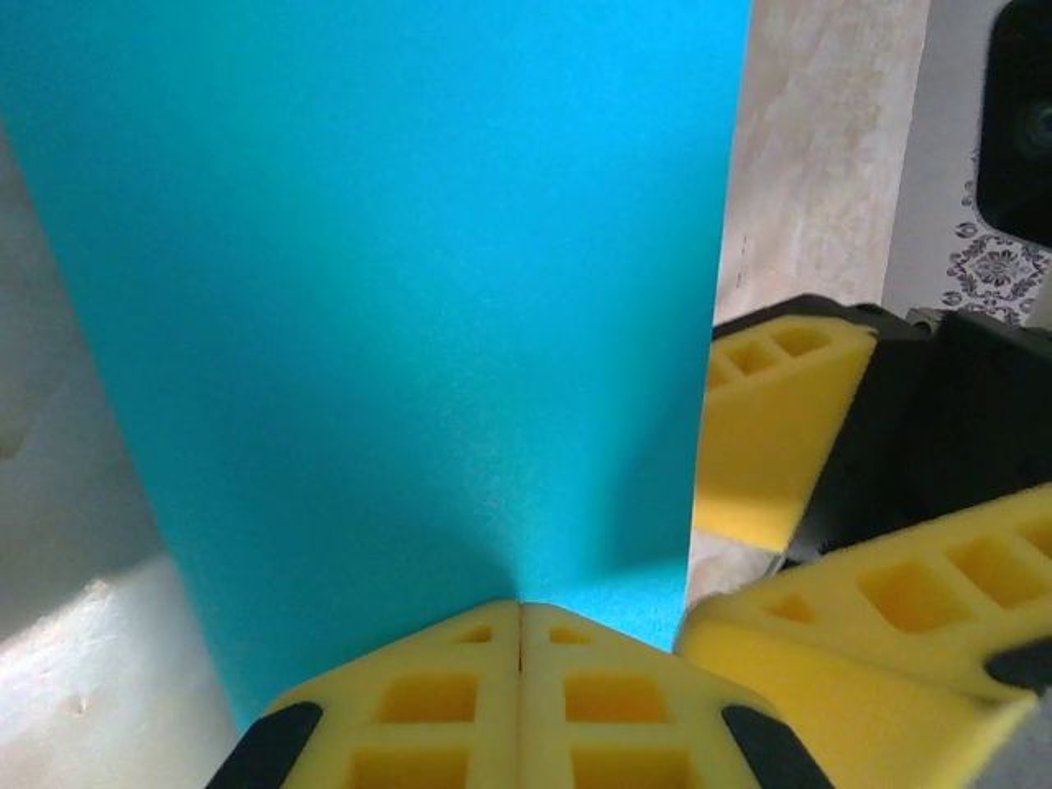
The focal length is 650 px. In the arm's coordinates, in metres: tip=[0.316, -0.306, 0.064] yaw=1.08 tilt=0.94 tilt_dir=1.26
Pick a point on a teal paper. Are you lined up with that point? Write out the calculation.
Teal paper: at (388, 247)
Where the gripper would land, going straight down: (315, 536)
Gap right in the picture ≈ -0.014 m (measured parallel to the ground, though from here the point appears right of the landing spot)
Gap up in the picture ≈ 0.055 m
Picture right, in the arm's axes = (cos(yaw), sin(yaw)) = (cos(1.08), sin(1.08)) = (0.471, 0.882)
Picture up, in the arm's axes = (-sin(yaw), cos(yaw)) = (-0.882, 0.471)
Move = gap right · picture right + gap up · picture up = -0.014 · (0.471, 0.882) + 0.055 · (-0.882, 0.471) = (-0.055, 0.014) m
Target = tip + move = (0.316, -0.306) + (-0.055, 0.014) = (0.261, -0.292) m
Length of the move = √((-0.055)² + 0.014²) = 0.057 m
Lined up (within 0.02 m)? 0.057 ≥ 0.02, so no
